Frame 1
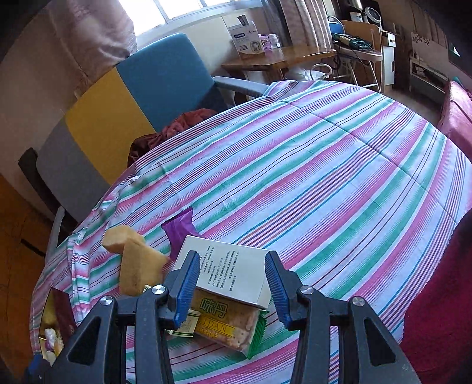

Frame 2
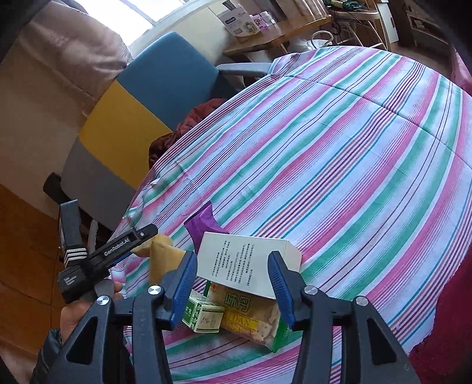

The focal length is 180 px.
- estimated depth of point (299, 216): 7.8 inches.
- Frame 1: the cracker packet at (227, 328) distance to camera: 5.9 inches.
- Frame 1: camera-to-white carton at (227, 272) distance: 6.1 inches.
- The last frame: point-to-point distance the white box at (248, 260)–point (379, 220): 5.5 inches.
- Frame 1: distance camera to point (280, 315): 2.9 inches.
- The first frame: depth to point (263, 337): 5.8 inches.
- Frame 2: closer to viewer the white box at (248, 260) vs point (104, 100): The white box at (248, 260).
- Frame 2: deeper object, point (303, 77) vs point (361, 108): Point (303, 77).
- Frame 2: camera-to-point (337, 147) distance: 7.9 inches.
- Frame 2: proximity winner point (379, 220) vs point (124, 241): Point (379, 220).
